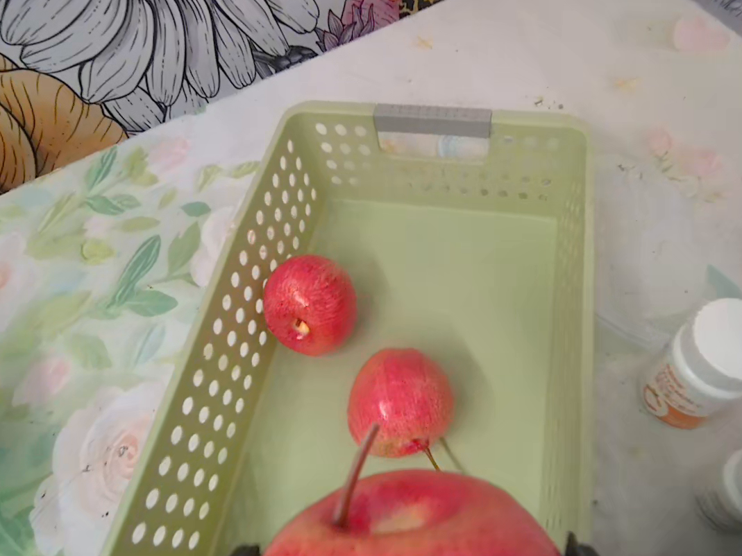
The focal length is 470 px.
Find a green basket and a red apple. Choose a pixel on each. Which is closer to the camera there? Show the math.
Green basket: at (443, 198), depth ≈ 36.5 cm
Red apple: at (309, 302), depth ≈ 28.7 cm
Comparison: 28.7 < 36.5
Answer: red apple
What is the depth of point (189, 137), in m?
0.450
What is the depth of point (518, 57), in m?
0.453
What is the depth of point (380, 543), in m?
0.074
